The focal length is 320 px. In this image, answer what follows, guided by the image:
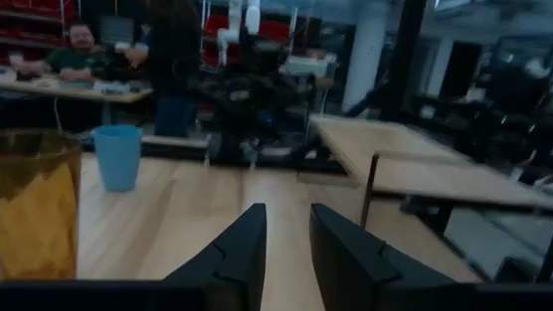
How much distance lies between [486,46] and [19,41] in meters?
5.232

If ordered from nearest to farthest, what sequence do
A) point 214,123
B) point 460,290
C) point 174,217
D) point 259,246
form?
point 460,290
point 259,246
point 174,217
point 214,123

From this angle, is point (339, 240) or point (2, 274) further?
point (2, 274)

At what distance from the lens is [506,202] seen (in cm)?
32.2

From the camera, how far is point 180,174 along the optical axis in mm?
669

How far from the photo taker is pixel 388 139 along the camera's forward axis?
0.540 m

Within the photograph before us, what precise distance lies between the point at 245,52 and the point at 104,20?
3.464m

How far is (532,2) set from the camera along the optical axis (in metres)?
3.795

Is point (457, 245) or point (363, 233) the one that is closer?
point (363, 233)

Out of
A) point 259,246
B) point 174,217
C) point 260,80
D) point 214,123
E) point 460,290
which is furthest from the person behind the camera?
point 214,123

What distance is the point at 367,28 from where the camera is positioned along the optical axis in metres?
4.034

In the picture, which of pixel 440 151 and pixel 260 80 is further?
pixel 260 80

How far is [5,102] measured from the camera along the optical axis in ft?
7.701

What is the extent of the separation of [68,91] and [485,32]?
4.478 m

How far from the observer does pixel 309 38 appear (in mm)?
3977

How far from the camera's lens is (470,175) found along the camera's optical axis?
399mm

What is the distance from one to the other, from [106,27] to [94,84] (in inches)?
76.65

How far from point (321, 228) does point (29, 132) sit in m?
0.324

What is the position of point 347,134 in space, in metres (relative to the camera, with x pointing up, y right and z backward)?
(0.034, 0.116, -0.534)

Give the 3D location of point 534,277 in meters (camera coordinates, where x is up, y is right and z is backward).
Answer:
(-0.141, 0.297, -0.374)

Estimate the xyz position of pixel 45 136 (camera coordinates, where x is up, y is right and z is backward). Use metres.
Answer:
(0.018, -0.225, -0.304)

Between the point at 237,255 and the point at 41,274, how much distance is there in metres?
0.307

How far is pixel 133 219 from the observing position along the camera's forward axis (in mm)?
474
